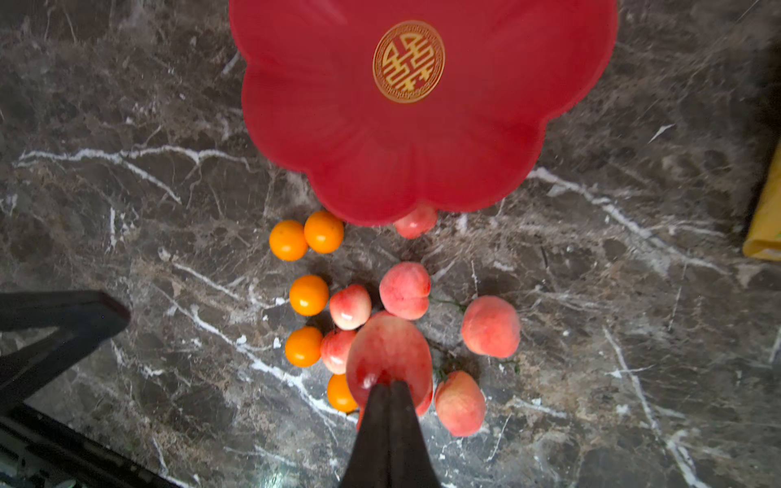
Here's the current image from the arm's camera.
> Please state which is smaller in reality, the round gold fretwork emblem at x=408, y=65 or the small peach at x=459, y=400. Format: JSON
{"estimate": "small peach"}
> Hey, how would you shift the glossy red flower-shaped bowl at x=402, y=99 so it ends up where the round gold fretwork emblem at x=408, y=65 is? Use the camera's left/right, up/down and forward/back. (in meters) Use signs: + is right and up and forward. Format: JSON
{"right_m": 0.004, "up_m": 0.025, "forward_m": -0.003}
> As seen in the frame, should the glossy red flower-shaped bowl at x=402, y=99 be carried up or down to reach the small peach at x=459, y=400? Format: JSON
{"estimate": "down"}
